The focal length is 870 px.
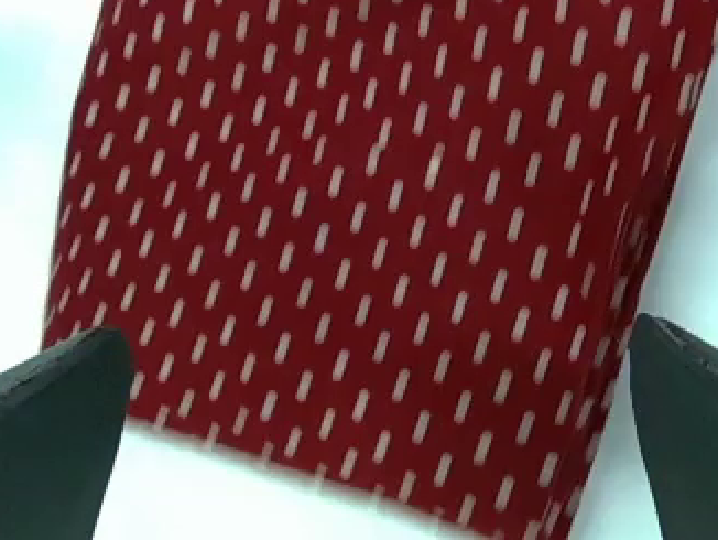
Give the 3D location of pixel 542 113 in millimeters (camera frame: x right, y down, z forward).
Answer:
(52, -44, 241)

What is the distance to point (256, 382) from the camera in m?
0.285

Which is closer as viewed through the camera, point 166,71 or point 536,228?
point 536,228

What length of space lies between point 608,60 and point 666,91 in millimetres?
18

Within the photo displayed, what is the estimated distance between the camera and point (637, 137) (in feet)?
0.760

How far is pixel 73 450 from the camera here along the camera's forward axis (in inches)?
5.00

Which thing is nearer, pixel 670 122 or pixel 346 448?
pixel 670 122

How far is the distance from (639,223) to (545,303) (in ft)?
0.113

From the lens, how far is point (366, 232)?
26.6cm

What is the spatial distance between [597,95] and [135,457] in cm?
21.5

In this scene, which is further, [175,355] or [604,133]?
[175,355]

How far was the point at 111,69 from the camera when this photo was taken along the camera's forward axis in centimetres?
29.6

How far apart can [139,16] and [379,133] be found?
0.306ft

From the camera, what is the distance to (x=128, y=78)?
293 millimetres

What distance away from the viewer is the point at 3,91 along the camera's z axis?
343mm

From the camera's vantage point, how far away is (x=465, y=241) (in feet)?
0.833

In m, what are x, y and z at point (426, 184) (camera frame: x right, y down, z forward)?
(0.020, -0.025, 0.257)

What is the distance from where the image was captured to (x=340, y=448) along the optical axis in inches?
10.96

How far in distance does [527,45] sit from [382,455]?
0.131 meters

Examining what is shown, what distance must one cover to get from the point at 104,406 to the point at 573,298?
0.475 ft

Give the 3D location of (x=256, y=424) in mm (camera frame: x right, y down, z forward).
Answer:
(-33, 50, 287)
